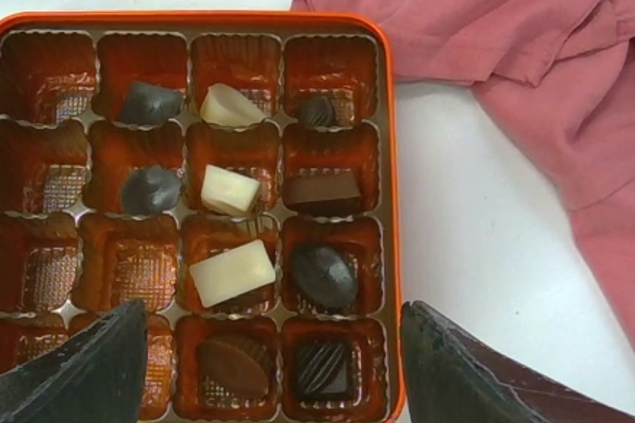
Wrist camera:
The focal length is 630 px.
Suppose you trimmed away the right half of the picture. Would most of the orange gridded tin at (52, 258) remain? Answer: yes
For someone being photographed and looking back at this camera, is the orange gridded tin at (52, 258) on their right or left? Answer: right
